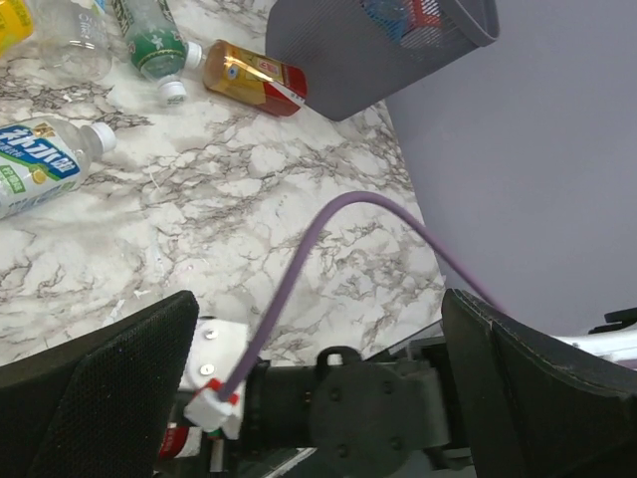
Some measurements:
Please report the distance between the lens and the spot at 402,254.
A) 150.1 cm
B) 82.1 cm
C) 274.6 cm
B
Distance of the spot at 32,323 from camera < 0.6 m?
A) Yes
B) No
A
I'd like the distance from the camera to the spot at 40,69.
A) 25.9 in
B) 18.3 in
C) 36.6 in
B
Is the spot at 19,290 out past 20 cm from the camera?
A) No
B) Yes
B
